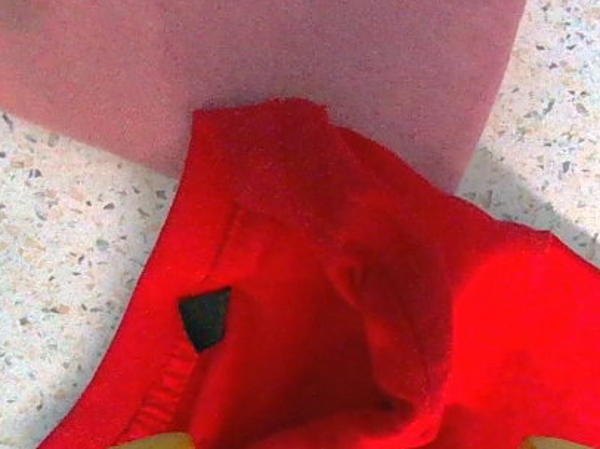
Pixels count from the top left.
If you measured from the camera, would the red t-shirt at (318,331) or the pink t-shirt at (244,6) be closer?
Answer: pink t-shirt
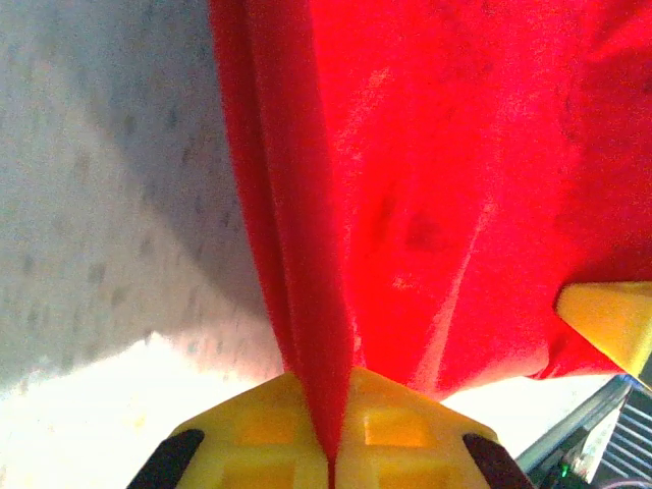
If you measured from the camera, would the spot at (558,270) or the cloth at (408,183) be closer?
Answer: cloth at (408,183)
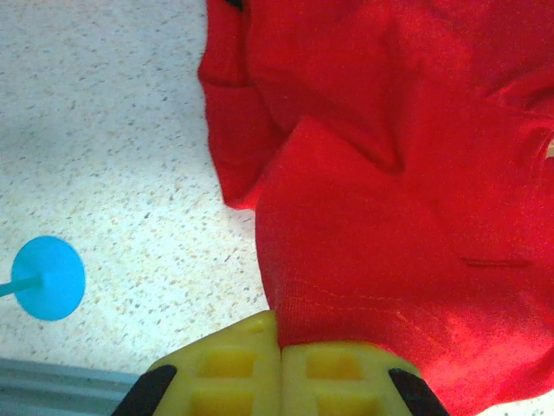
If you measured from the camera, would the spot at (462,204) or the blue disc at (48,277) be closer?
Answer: spot at (462,204)
